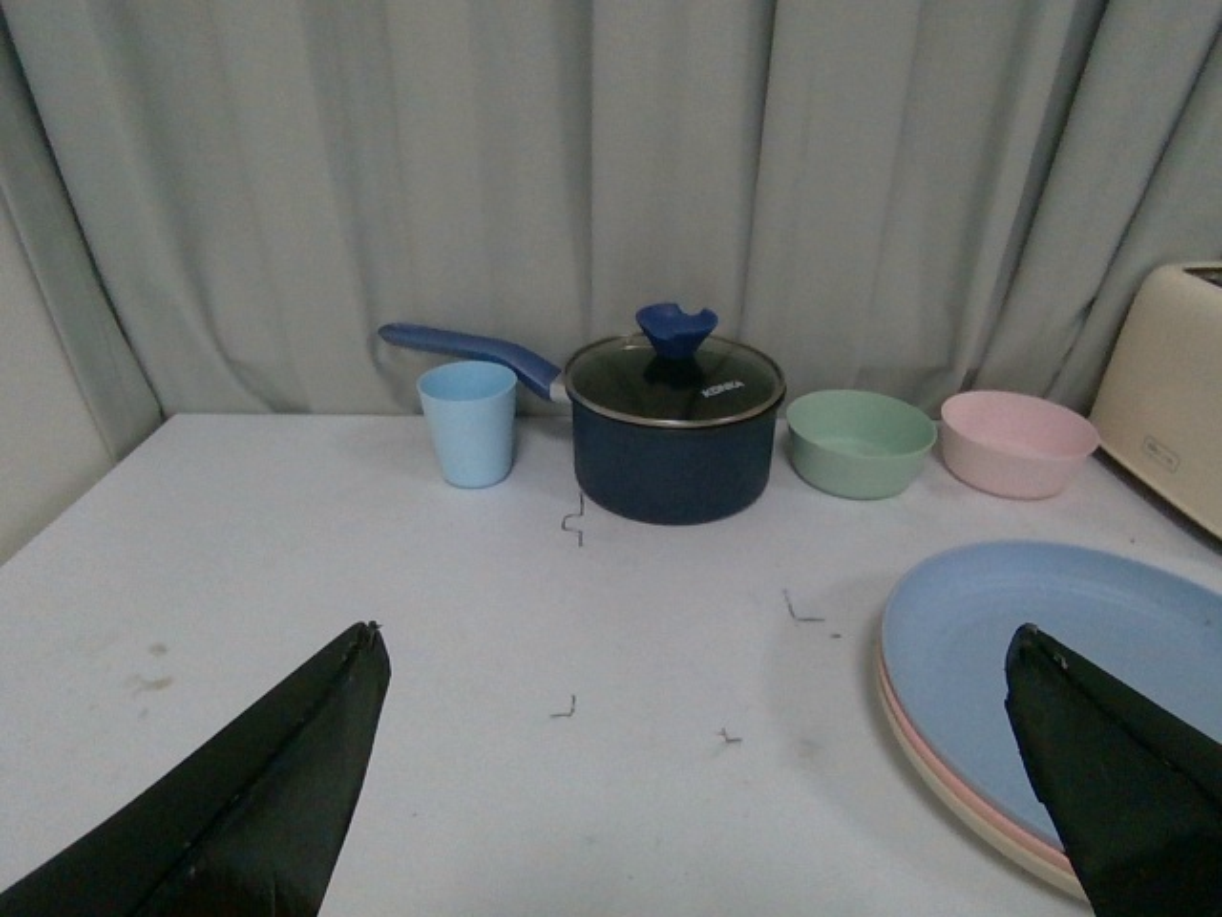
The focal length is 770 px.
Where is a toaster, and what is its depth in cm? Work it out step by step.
Position in the image: (1156, 415)
Endpoints: (1156, 270), (1156, 491)
Span in pixels = 491 - 270 = 221 px
Real span ≈ 17.4 cm
Distance = focal length × real span / span in pixels = 770 × 17.4 / 221 = 60.6 cm
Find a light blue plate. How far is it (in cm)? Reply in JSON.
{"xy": [1142, 621], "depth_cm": 45.0}
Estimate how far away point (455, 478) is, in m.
0.610
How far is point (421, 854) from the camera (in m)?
0.347
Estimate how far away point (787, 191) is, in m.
0.576
